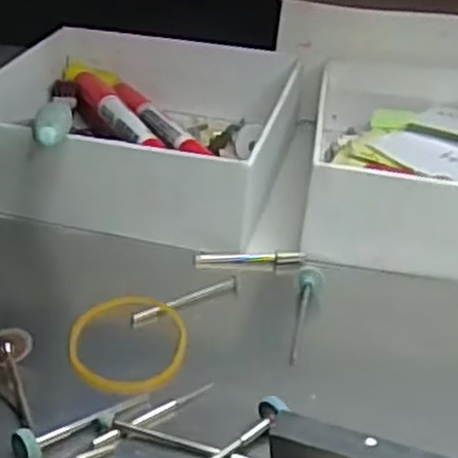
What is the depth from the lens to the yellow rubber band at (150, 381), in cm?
25.6
